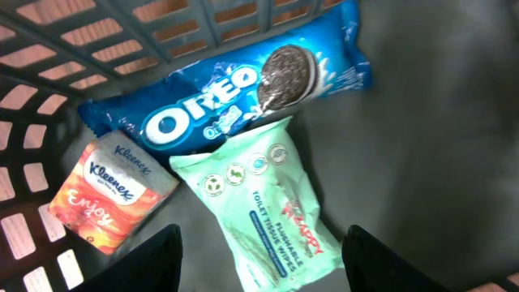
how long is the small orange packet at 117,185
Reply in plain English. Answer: It measures roughly 7.2 cm.
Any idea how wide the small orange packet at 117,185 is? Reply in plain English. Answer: Just about 5.1 cm.
